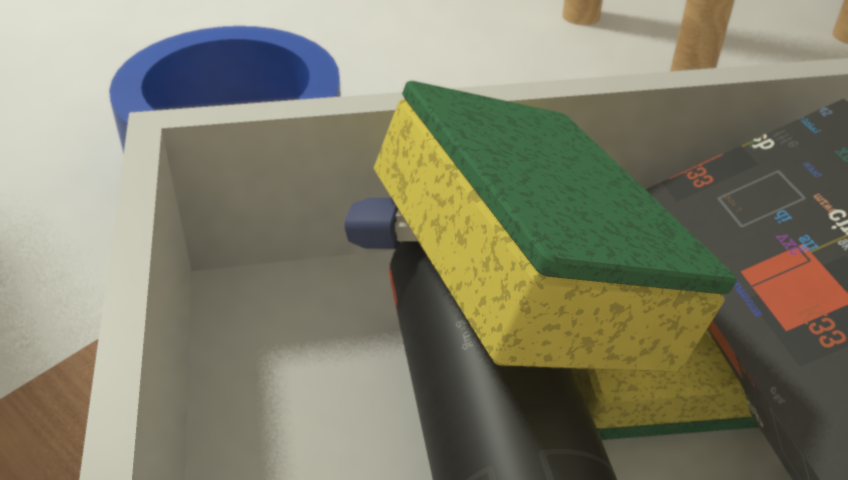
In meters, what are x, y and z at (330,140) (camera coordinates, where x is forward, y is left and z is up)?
(0.339, 0.036, 0.039)

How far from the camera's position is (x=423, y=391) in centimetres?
27.9

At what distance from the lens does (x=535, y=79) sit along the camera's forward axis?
500 mm

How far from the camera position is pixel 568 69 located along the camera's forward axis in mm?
509

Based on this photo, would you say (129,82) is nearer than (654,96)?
No

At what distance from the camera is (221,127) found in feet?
1.073

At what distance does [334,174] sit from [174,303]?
0.269ft

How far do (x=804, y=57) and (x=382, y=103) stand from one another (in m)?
0.313

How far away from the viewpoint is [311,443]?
0.305 metres

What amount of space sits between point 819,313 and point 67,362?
0.269m

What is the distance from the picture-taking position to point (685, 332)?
0.840ft

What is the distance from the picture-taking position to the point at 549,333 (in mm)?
234

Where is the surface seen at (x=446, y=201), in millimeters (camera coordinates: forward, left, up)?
(265, -7, 12)

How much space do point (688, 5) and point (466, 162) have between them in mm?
258

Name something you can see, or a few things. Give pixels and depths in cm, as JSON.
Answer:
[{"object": "sponge", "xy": [546, 236], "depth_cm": 22.9}]

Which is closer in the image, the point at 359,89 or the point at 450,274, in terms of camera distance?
the point at 450,274

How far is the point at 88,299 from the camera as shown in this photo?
36.0 cm

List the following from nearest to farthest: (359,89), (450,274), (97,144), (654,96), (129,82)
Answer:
(450,274) → (654,96) → (129,82) → (97,144) → (359,89)
